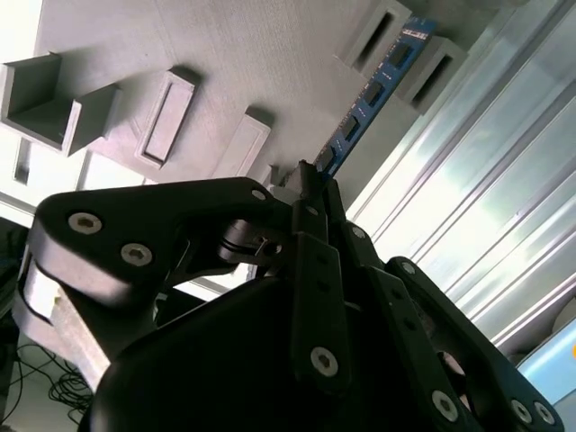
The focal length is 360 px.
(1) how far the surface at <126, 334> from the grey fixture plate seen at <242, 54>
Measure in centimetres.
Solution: 16.9
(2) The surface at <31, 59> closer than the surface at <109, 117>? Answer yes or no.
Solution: Yes.
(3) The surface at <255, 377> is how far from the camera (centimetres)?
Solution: 6.3
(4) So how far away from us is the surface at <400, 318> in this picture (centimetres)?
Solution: 8.4
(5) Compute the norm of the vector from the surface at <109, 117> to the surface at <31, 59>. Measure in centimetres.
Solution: 4.6
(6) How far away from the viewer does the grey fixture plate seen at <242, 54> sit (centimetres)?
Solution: 19.5
